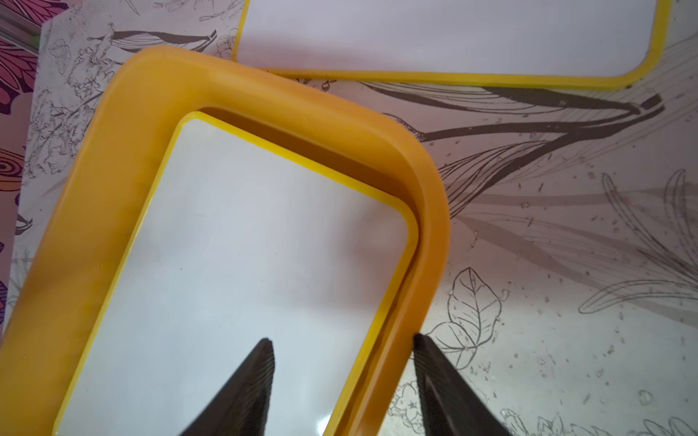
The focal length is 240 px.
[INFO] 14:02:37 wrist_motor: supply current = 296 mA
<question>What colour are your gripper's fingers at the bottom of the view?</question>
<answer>Black</answer>
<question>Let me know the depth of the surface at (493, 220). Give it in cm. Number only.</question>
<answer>15.2</answer>
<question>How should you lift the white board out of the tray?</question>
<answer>Grip it gently by its yellow edge and lift it slowly so it doesn't catch on the tray's sides.</answer>
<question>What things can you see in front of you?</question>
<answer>An orange-yellow tray, two white boards with yellow edges, a leaf-patterned surface and two black gripper fingers</answer>
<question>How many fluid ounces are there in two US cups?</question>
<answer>16 fluid ounces</answer>
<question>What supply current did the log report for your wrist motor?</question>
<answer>The log reported a supply current of 296 mA.</answer>
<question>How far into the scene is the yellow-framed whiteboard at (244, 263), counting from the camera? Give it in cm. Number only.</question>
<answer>15.8</answer>
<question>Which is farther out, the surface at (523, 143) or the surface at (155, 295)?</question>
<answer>surface at (155, 295)</answer>
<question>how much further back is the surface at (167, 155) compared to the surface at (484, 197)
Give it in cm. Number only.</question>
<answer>3.6</answer>
